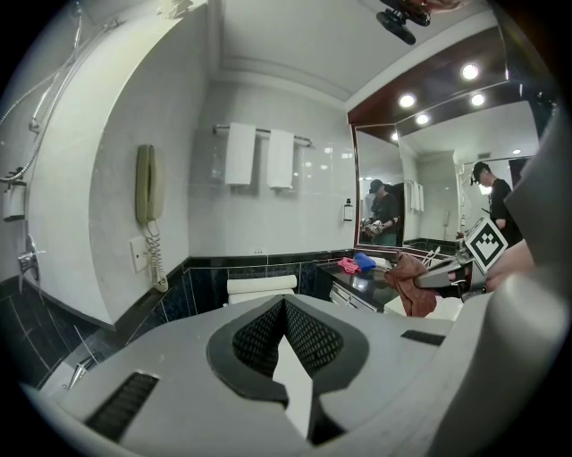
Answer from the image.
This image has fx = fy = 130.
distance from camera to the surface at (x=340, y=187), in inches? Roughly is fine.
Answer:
37 inches
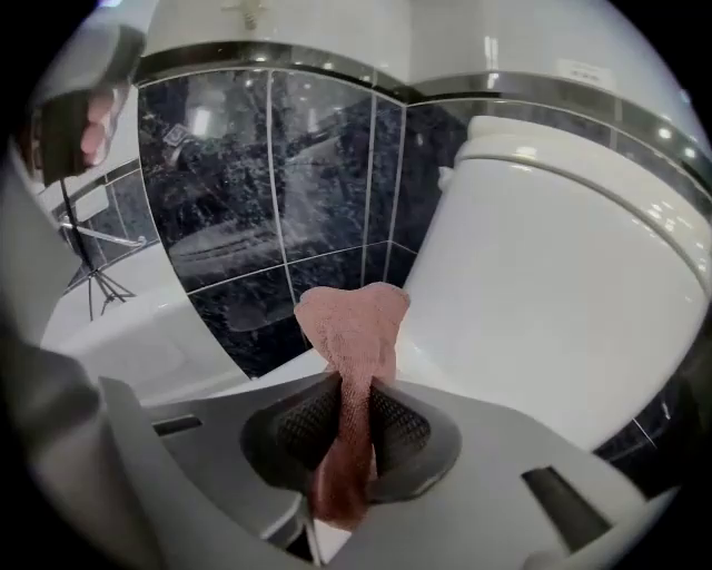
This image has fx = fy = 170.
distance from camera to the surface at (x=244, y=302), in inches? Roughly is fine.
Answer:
14 inches
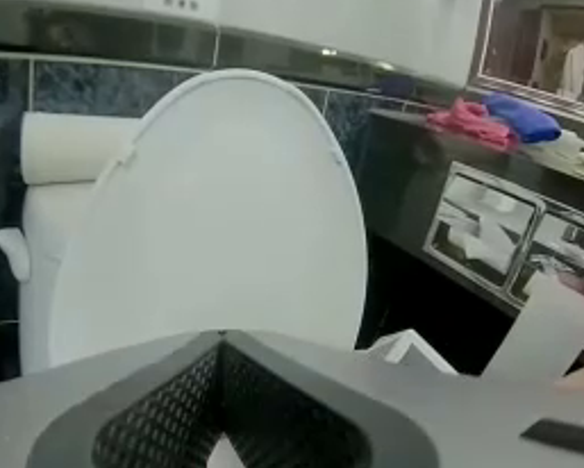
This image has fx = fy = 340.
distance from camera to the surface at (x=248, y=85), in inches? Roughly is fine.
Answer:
11 inches
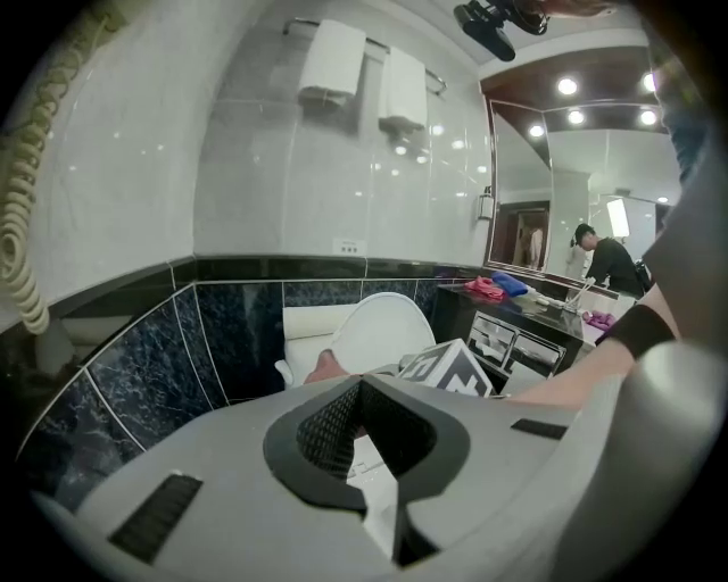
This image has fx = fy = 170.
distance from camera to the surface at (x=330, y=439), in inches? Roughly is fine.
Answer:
3 inches
